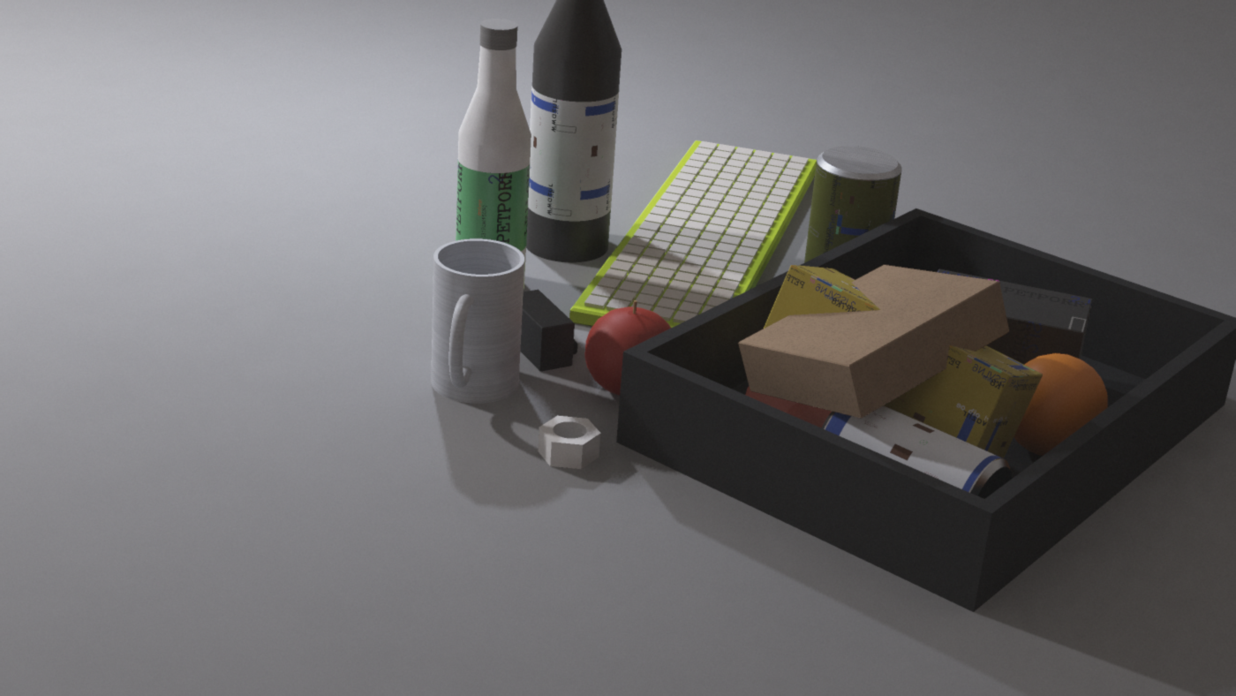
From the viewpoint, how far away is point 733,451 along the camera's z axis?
125.3cm

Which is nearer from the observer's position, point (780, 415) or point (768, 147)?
point (780, 415)

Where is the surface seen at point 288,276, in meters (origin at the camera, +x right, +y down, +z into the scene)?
(-0.282, -0.061, 1.542)

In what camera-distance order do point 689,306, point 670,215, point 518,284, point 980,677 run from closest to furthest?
point 980,677
point 518,284
point 689,306
point 670,215

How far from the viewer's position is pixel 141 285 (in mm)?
1507

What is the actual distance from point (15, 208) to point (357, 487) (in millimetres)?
574

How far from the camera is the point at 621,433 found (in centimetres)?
131.9

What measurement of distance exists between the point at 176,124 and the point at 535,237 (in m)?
0.464

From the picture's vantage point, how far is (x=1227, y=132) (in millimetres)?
2041

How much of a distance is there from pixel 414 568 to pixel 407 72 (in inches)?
38.92

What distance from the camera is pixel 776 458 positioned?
1.230 m

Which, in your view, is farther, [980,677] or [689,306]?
[689,306]

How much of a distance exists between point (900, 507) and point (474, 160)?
19.51 inches

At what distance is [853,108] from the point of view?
2.029 m

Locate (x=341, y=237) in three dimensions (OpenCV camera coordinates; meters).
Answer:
(-0.249, -0.099, 1.622)

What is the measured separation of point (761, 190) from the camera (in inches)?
68.64

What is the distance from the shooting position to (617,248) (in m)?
1.605
